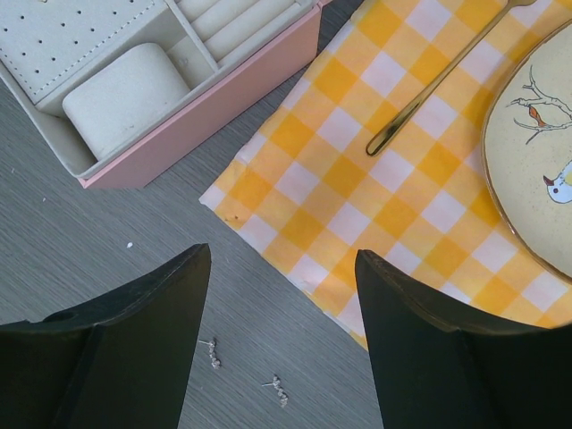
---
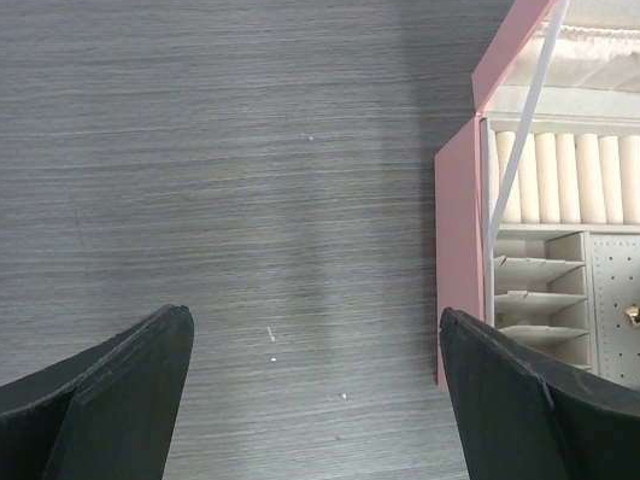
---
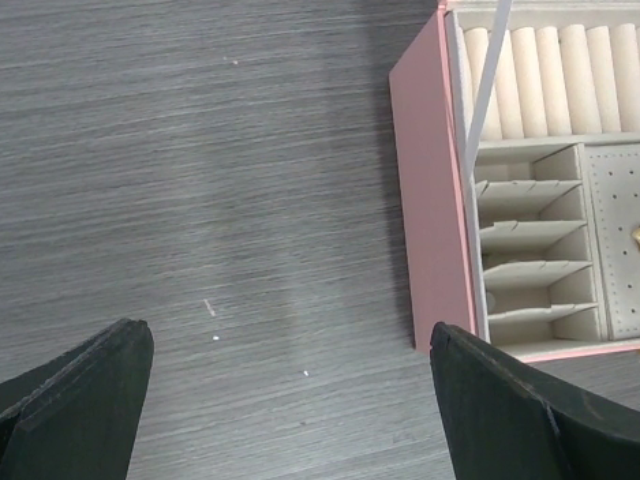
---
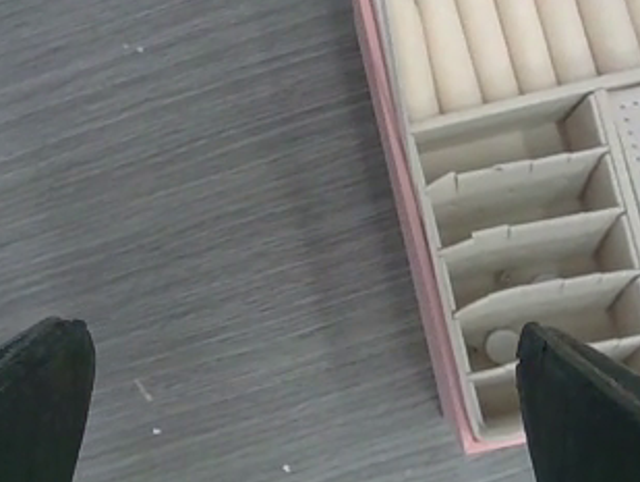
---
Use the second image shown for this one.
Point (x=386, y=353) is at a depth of 33.4 centimeters.
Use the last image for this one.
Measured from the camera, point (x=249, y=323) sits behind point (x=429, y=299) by 8.0 centimeters.
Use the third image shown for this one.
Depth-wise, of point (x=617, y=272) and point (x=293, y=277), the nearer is point (x=617, y=272).
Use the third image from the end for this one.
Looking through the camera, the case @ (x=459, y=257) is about 29.6 centimeters away.
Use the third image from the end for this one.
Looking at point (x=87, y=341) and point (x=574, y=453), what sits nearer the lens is point (x=574, y=453).
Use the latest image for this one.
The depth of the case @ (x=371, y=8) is 26.5 centimeters.
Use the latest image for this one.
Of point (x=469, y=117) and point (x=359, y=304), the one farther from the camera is point (x=359, y=304).
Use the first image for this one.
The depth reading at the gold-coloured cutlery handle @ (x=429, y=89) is 26.2 centimeters.
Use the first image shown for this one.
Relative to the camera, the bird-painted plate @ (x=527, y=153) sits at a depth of 25.5 centimeters.
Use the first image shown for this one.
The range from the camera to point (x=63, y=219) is 28.6 centimeters.
